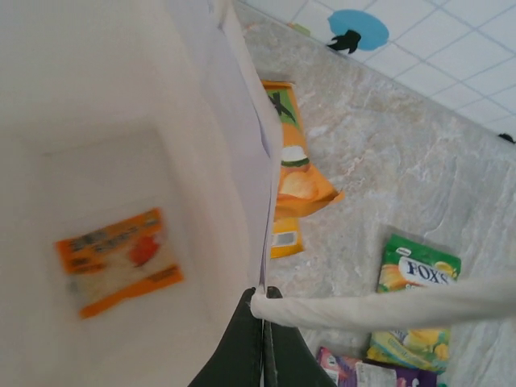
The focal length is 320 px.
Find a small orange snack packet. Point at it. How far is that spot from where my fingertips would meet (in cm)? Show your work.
Where the fingertips would meet: at (261, 303), depth ≈ 9.6 cm
Small orange snack packet: at (114, 264), depth ≈ 28.2 cm
Ahead = object depth − fingertip depth = 28.2 − 9.6 = 18.6 cm
Right of the fingertips ≈ -13.0 cm
Down from the fingertips ≈ 2.9 cm
Total distance = √(ahead² + right² + down²) = √(18.6² + (-13.0)² + 2.9²) = 22.9 cm
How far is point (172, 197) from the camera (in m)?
0.320
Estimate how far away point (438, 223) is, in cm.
47.8
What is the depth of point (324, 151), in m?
0.419
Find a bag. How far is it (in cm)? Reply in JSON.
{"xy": [411, 265], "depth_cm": 42.5}
